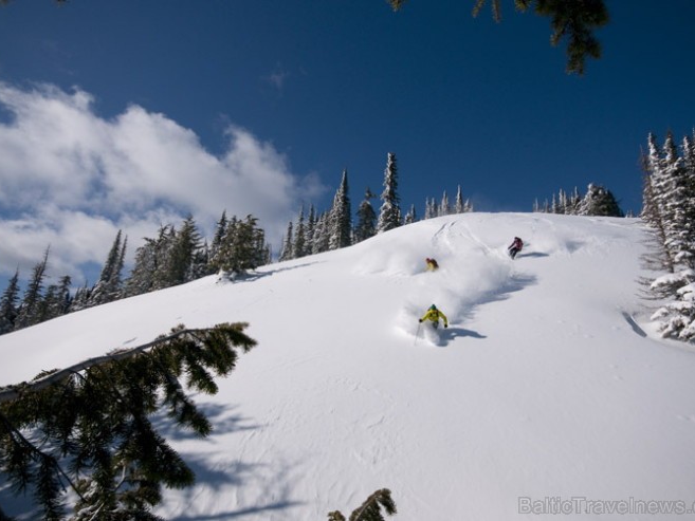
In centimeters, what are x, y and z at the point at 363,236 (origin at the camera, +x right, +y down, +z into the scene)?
(300, -441, 6208)

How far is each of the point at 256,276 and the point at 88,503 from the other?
2824 centimetres

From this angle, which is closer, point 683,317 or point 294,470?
point 294,470

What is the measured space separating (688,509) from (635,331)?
1005cm

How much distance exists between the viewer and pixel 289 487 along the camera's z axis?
6823 millimetres

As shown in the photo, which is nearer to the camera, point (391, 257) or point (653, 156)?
point (391, 257)

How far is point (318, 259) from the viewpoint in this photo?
1231 inches

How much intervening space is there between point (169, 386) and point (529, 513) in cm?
698

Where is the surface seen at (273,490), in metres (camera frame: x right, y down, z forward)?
(-1.42, 4.49, 6.75)

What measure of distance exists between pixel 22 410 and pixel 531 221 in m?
34.1

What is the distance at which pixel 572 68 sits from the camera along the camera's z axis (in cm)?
364

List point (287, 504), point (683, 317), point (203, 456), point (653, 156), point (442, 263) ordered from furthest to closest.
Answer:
point (653, 156), point (442, 263), point (683, 317), point (203, 456), point (287, 504)

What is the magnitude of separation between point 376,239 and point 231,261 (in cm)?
1337

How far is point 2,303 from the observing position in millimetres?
65252

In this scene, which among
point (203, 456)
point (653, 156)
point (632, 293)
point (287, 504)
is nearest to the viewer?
point (287, 504)

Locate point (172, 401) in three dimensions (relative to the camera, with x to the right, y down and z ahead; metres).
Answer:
(-1.10, 0.89, 2.23)

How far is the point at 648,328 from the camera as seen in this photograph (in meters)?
14.3

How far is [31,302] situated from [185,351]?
87.4m

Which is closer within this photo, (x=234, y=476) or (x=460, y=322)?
(x=234, y=476)

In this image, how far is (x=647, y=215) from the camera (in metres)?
20.7

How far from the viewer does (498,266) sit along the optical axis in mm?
21988

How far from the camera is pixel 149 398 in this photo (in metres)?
2.16

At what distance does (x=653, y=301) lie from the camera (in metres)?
16.4
